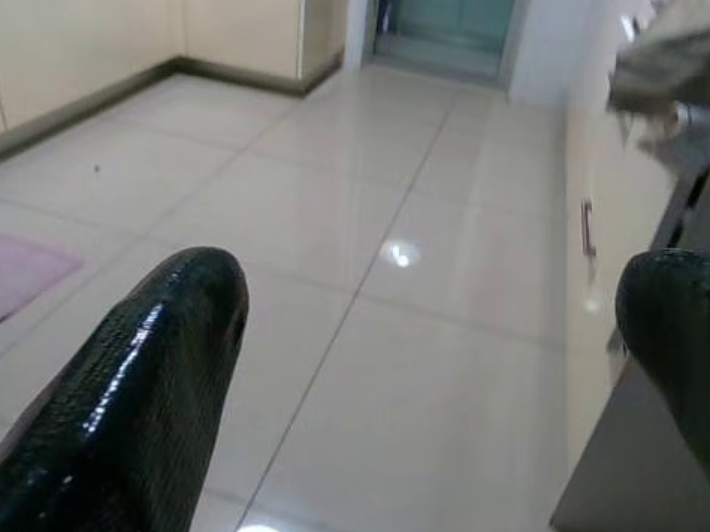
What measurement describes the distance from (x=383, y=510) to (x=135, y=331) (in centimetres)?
95.5

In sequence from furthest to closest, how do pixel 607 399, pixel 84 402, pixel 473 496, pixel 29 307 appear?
pixel 29 307 > pixel 473 496 > pixel 607 399 > pixel 84 402

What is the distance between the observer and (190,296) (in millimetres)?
84

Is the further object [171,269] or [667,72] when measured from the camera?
[667,72]

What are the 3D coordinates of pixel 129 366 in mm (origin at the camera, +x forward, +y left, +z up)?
(68, 24, -11)

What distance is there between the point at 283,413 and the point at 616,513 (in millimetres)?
553

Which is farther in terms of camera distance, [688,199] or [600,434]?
[600,434]

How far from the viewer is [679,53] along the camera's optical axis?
0.527 meters

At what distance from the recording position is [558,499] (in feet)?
3.206

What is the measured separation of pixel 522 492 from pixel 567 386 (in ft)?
0.748

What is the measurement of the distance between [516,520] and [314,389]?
40.6 cm

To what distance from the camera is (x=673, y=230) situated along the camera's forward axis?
2.091 ft

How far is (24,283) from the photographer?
1.303 meters

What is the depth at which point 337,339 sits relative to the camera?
48.41 inches

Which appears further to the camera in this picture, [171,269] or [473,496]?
[473,496]

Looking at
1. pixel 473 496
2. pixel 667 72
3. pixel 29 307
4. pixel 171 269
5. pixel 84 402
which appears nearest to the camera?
pixel 84 402

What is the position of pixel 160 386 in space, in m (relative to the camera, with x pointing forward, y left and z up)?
(0.070, 0.022, -0.013)

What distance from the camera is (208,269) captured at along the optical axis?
0.092 metres

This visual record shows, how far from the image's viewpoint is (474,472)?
1.006 metres

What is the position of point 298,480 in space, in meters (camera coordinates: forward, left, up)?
(0.982, 0.088, -0.338)

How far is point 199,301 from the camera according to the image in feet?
0.279

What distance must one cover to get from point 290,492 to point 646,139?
727 millimetres

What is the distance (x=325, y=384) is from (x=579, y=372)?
449 millimetres
